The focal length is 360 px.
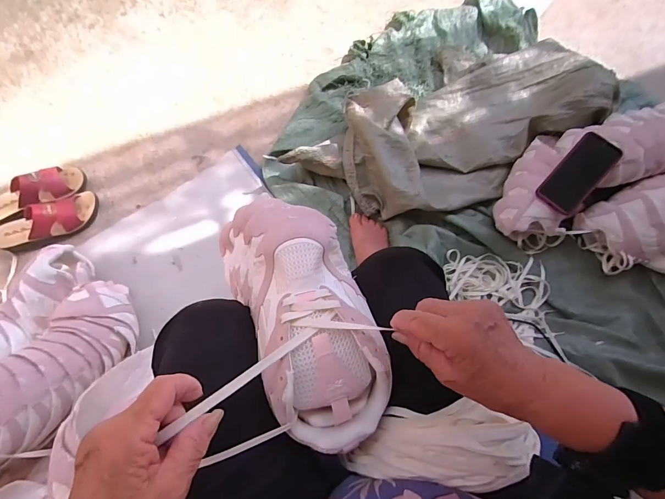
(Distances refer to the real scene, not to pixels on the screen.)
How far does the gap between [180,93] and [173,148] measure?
0.19 metres

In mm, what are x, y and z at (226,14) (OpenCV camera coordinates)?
(-323, -715, 1079)

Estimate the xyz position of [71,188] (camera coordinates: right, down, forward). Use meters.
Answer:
(-0.624, -0.145, 0.848)

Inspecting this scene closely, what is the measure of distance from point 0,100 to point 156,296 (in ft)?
2.44

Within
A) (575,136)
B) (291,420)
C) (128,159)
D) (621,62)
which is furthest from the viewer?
(621,62)

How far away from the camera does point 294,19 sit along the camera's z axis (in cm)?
107.4

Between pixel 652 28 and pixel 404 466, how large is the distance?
1.41 meters

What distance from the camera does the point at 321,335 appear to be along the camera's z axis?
32.5 centimetres

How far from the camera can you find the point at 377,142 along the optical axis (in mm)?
757

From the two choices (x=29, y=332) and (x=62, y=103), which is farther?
(x=62, y=103)

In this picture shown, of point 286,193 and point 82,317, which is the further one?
point 286,193

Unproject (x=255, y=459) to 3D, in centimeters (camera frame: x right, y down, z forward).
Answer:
(-6.7, 18.1, 30.6)

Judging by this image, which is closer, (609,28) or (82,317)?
(82,317)

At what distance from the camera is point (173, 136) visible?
36.36 inches

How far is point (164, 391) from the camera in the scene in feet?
0.78

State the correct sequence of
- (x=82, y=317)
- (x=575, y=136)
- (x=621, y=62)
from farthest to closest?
(x=621, y=62) > (x=575, y=136) > (x=82, y=317)

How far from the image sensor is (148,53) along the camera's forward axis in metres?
1.02

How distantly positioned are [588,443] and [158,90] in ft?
3.76

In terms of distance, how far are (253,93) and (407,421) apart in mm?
925

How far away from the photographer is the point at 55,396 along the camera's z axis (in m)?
0.56

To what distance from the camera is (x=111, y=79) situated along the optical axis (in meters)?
1.00

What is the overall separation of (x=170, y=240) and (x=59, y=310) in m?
0.25

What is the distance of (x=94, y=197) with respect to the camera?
0.86 meters
